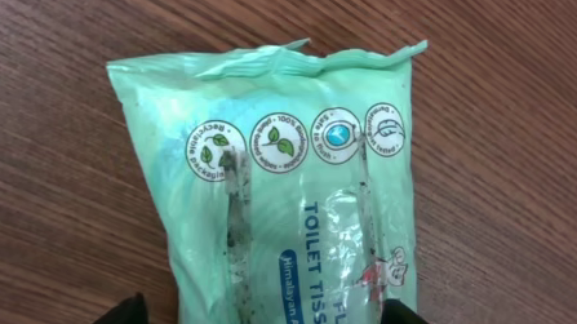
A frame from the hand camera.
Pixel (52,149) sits 10.9 cm from the camera.
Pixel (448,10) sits 14.8 cm from the camera.
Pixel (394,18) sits 14.0 cm from the camera.
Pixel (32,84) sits 10.6 cm from the camera.
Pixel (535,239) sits 17.2 cm from the camera.
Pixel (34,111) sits 10.7 cm from the camera.
